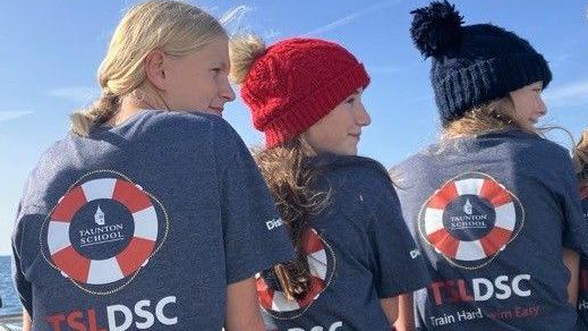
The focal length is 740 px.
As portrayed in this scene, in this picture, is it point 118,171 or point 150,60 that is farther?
point 150,60

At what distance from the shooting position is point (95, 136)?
177 cm

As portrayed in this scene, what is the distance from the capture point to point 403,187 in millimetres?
2358

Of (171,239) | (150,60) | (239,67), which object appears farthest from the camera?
(239,67)

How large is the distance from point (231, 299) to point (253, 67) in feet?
3.04

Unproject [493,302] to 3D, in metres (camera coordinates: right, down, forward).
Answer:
(0.57, 0.39, 2.12)

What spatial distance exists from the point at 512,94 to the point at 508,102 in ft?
0.09

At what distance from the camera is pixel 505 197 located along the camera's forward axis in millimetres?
2149

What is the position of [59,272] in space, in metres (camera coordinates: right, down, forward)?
(-0.52, 0.24, 1.64)

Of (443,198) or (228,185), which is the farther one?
(443,198)

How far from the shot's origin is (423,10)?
8.37 feet

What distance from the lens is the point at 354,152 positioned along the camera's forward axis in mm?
2375

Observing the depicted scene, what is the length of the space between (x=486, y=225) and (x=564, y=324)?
0.36 meters

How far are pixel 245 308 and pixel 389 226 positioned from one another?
0.53m

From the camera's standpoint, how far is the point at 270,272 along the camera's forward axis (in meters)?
2.06

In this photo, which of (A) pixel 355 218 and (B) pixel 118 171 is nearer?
(B) pixel 118 171

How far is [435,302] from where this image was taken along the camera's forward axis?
2.20 meters

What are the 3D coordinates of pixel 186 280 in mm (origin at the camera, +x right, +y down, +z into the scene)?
(-239, 255, 1630)

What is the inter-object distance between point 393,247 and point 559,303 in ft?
1.69

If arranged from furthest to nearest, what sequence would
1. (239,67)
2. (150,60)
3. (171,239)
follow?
1. (239,67)
2. (150,60)
3. (171,239)

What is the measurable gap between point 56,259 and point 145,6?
788 mm

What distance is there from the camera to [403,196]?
236 cm

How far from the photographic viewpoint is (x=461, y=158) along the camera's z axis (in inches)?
89.4
